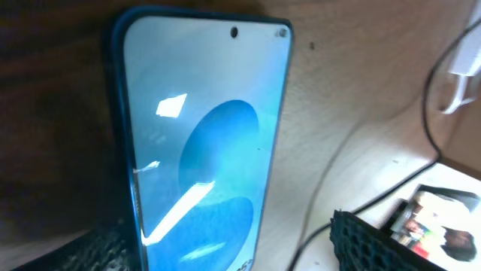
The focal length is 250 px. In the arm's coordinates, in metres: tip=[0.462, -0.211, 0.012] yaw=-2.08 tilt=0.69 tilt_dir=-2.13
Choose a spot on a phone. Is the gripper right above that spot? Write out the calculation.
Phone: at (204, 151)
Going straight down, the gripper lands at: (216, 201)
Gap right in the picture ≈ -0.005 m
Gap up in the picture ≈ 0.027 m
Picture right, in the arm's axes = (cos(yaw), sin(yaw)) = (cos(-2.08), sin(-2.08)) = (-0.487, -0.873)
Picture up, in the arm's axes = (-sin(yaw), cos(yaw)) = (0.873, -0.487)
Move = gap right * picture right + gap up * picture up = -0.005 * (-0.487, -0.873) + 0.027 * (0.873, -0.487) = (0.026, -0.009) m
Goal = tip + move = (0.462, -0.211) + (0.026, -0.009) = (0.488, -0.220) m
Distance to move = sqrt(0.026^2 + (-0.009)^2) = 0.028 m
Lined up (within 0.02 m)? 0.028 >= 0.02, so no
